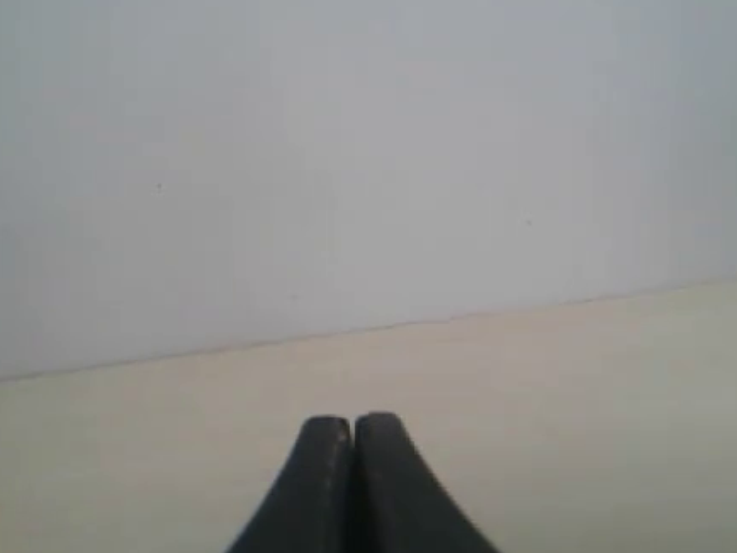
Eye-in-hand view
Point <564, 73> lies at roughly 65 cm from the camera.
From the camera, point <21, 263> is more distant than point <573, 33> by 10 cm.
The distance between the lens and point <126, 65> is 66 cm.
Point <437, 161> is farther from the camera than point <568, 474> by 16 cm.
The distance between the lens and point <695, 331> is 66 cm.
